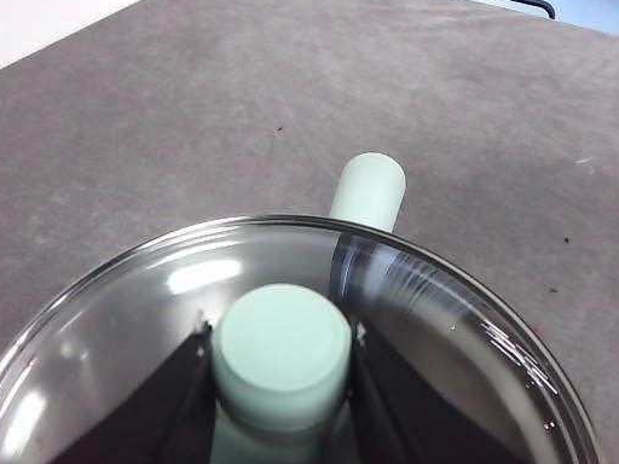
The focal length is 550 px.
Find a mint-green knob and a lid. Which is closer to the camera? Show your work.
Mint-green knob: pixel (282, 341), depth ≈ 11.1 cm
Lid: pixel (88, 349), depth ≈ 16.5 cm
Comparison: 11.1 < 16.5
Closer: mint-green knob
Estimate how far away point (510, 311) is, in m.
0.168
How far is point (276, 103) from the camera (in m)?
0.516
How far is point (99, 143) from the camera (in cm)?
46.3
